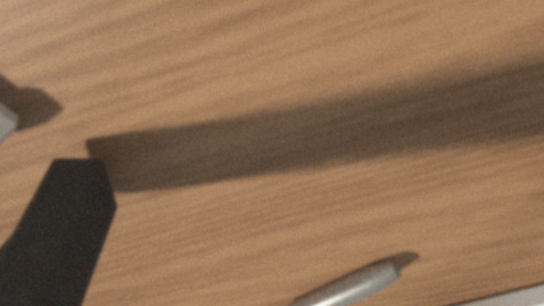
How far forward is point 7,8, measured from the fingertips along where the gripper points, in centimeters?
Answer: 0.5 centimeters
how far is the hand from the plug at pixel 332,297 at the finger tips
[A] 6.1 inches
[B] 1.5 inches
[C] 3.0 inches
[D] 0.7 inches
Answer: B
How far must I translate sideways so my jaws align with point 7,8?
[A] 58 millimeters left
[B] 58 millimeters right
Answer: A
